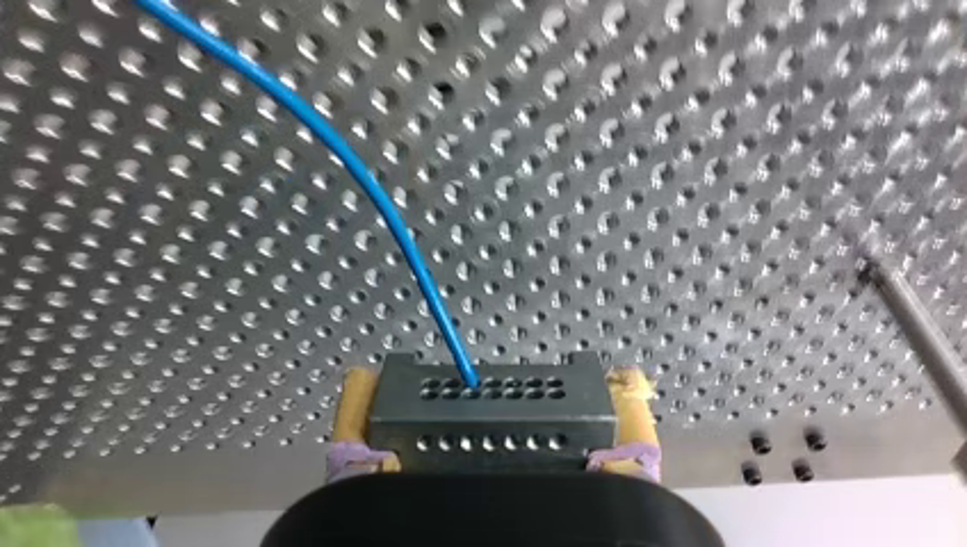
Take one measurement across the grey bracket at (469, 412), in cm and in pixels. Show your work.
Physical size ~ 3.8 cm
Endpoints: (372, 412), (612, 412)
Size in pixels = 612 - 372 = 240 px
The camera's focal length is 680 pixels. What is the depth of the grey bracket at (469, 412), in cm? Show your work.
Depth = focal length * physical size / size in pixels = 680 * 3.8 / 240 = 10.8 cm
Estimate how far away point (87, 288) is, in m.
0.298
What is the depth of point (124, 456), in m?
0.381
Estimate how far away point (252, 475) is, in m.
0.394
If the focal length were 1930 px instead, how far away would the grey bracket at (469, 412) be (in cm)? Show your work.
Depth = focal length * physical size / size in pixels = 1930 * 3.8 / 240 = 30.6 cm
